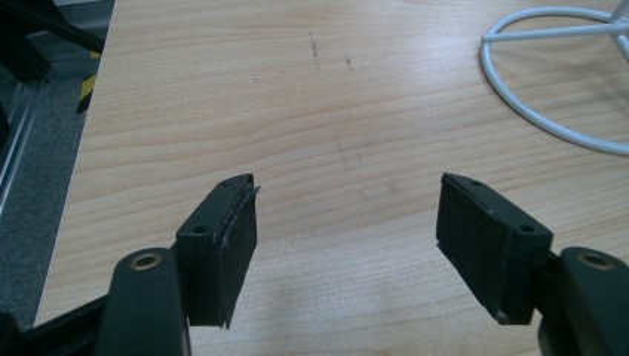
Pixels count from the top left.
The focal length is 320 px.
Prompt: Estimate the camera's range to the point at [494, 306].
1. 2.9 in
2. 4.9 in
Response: 1

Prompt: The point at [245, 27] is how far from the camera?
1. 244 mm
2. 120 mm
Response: 1

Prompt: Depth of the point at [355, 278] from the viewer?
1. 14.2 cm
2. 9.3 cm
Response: 1

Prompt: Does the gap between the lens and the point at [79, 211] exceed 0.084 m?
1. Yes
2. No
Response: 1

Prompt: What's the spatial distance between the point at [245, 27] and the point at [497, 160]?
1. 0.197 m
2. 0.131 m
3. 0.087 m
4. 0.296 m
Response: 1

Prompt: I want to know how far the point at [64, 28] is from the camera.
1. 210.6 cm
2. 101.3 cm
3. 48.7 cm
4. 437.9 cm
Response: 2

